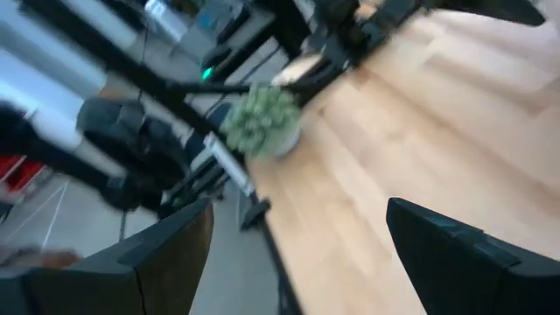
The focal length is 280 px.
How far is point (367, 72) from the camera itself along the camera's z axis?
1.901 ft

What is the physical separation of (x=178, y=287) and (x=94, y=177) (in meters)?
0.633

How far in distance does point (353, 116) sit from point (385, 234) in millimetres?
237

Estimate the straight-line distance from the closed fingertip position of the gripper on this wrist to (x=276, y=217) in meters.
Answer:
0.425

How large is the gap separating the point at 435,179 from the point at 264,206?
29.4cm

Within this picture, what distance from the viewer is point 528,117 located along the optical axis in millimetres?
366

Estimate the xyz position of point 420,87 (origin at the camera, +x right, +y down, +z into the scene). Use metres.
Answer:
(0.244, -0.123, 0.485)

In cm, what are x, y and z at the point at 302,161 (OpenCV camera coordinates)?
(4.7, 0.3, 56.0)

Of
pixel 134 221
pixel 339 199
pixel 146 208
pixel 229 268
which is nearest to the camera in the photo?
pixel 339 199

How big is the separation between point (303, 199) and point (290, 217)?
0.038m

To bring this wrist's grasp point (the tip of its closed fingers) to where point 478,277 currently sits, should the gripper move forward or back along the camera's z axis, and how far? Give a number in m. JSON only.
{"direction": "back", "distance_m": 0.044}

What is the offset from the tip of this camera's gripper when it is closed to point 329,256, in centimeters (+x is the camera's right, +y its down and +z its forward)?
(6.6, 12.7, 31.6)

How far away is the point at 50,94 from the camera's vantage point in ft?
14.982

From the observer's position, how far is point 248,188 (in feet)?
1.966

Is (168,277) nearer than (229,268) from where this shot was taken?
Yes

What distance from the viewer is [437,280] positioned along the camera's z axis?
7.9cm

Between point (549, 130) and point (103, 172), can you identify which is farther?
point (103, 172)

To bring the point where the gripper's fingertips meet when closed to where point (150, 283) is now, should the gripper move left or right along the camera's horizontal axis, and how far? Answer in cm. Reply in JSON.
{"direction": "left", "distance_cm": 3.9}

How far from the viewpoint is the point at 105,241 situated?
8.671 feet

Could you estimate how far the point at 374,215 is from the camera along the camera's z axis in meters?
0.417

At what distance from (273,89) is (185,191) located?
354 mm

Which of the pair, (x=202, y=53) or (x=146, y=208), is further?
(x=202, y=53)

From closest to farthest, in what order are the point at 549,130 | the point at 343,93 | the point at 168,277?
1. the point at 168,277
2. the point at 549,130
3. the point at 343,93

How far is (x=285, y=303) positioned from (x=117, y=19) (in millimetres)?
5682

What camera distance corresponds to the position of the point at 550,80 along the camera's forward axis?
373mm

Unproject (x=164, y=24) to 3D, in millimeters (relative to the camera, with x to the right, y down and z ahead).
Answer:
(-1213, -1456, 3023)

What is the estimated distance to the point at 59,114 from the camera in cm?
458.6
